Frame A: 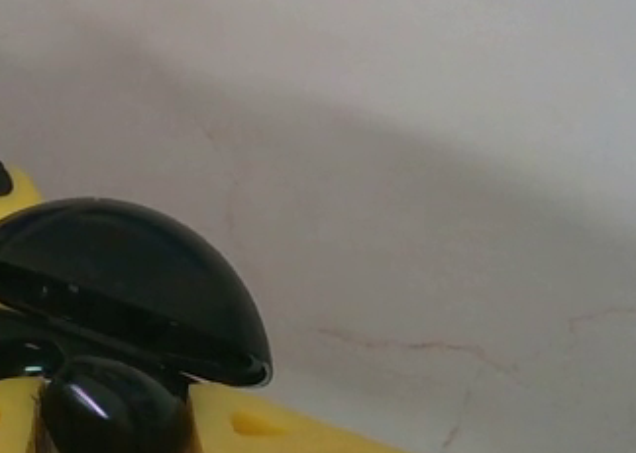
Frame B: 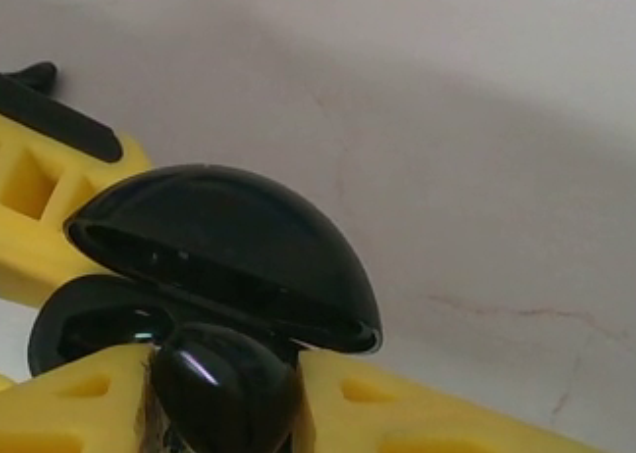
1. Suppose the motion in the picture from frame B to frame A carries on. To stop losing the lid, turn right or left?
left
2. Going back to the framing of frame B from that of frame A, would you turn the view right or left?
left
